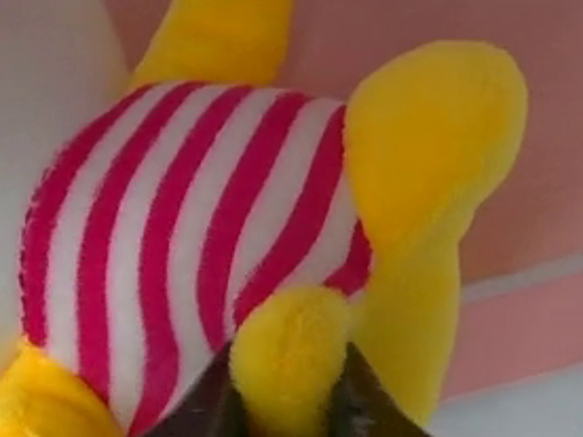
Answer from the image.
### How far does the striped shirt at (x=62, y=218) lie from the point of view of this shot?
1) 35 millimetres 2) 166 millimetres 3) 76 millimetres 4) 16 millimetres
2

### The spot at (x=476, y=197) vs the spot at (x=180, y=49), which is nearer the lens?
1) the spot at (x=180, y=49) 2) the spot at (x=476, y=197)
2

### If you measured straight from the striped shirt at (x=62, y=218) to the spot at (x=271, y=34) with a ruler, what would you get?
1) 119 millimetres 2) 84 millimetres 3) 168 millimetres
2

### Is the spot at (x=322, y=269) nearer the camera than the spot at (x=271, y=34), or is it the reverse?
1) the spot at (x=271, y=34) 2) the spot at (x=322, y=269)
2

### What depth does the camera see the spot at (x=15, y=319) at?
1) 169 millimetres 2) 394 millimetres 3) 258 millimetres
1

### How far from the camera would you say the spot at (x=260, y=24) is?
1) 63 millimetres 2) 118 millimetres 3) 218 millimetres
3

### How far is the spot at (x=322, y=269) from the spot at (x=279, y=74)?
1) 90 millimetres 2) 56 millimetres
1

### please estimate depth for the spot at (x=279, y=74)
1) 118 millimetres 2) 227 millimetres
2

